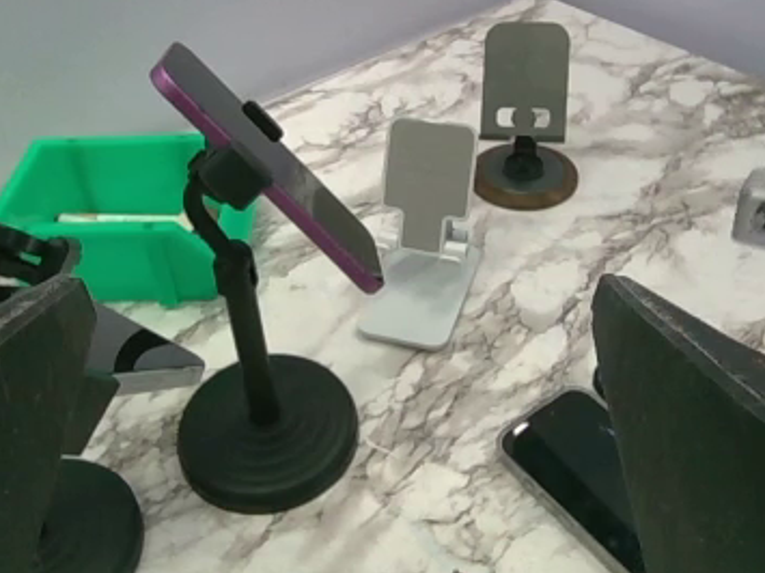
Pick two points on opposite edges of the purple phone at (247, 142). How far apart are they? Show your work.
Physical span ≈ 14.4 cm
Edges: (161, 58), (380, 272)
Span in the image = sqrt((380 - 161)^2 + (272 - 58)^2) = 306 px
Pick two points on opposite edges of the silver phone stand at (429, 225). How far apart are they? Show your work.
Physical span ≈ 15.5 cm
Edges: (410, 344), (446, 123)
Span in the image = sqrt((446 - 410)^2 + (344 - 123)^2) = 224 px
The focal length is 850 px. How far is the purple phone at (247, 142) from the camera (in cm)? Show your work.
Depth = focal length * physical span / span in the image = 850 * 14.4 / 306 = 40.0 cm
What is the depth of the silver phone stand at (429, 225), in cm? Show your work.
Depth = focal length * physical span / span in the image = 850 * 15.5 / 224 = 58.8 cm
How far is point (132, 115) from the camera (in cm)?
78.9
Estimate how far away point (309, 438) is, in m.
0.51
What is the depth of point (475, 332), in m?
0.59
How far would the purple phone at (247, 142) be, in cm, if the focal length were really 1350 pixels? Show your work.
Depth = focal length * physical span / span in the image = 1350 * 14.4 / 306 = 63.5 cm
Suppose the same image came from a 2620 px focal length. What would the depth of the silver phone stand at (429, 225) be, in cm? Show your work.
Depth = focal length * physical span / span in the image = 2620 * 15.5 / 224 = 181.3 cm
